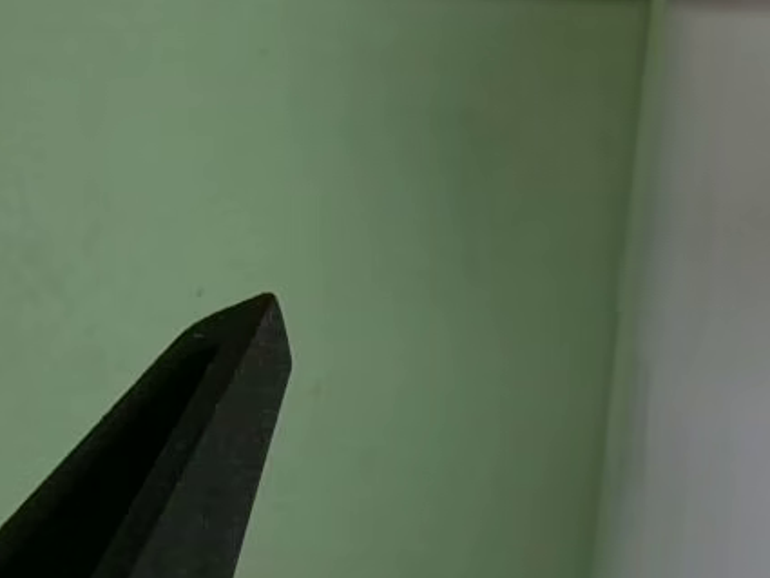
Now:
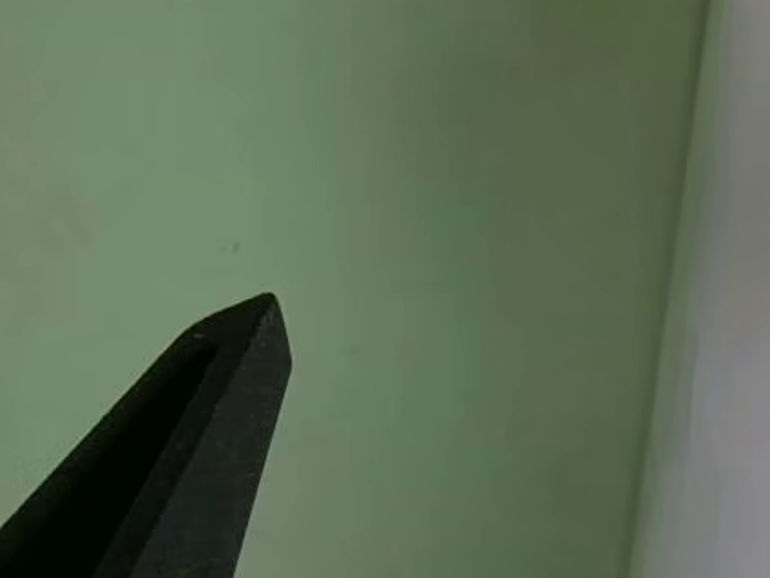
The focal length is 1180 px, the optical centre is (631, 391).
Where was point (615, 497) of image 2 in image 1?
[575, 522]
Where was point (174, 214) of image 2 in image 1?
[145, 261]
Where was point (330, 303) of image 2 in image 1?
[296, 342]
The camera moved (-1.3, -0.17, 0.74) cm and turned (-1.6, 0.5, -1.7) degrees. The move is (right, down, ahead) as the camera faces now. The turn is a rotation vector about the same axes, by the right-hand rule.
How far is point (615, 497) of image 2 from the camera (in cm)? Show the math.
Match in image 1: (575, 522)
Lens distortion: small
Corrected for the turn = (575, 522) rotated by (1.6, -0.5, 1.7) degrees = (561, 487)
Parallax in x = 561 - 615 = -54 px
Pixels from centre = 561 - 631 = -70 px
Depth = (focal length * move right - pixels from centre * move ahead) / parallax = (1180 * (-1.3) - (-70) * 0.74) / (-54) = (-1534 - (-51.8)) / (-54) = -1482.2 / (-54) = 27.4 cm
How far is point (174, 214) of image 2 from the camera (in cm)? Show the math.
Match in image 1: (145, 261)
Lens distortion: small
Corrected for the turn = (145, 261) rotated by (1.6, -0.5, 1.7) degrees = (136, 212)
Parallax in x = 136 - 174 = -38 px
Pixels from centre = 136 - 631 = -495 px
Depth = (focal length * move right - pixels from centre * move ahead) / parallax = (1180 * (-1.3) - (-495) * 0.74) / (-38) = (-1534 - (-366.3)) / (-38) = -1167.7 / (-38) = 30.7 cm
